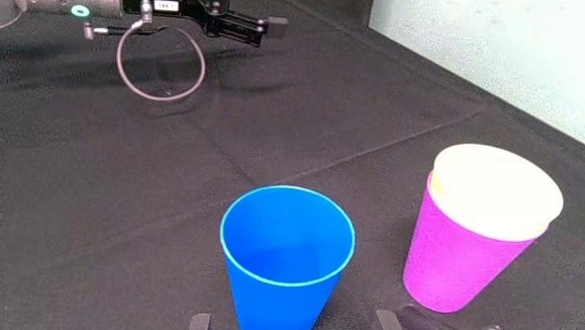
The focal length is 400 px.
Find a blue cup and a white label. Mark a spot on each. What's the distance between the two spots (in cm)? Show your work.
Blue cup: at (287, 237), depth ≈ 23.1 cm
White label: at (166, 5), depth ≈ 35.7 cm
Offset in the image plane ≈ 22.3 cm
Depth offset = 35.7 - 23.1 = 12.6 cm
Distance = √(offset in the image plane² + depth offset²) = √(22.3² + 12.6²) = 25.6 cm
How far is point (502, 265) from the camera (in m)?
0.211
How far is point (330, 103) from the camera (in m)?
0.441
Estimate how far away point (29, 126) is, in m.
0.376
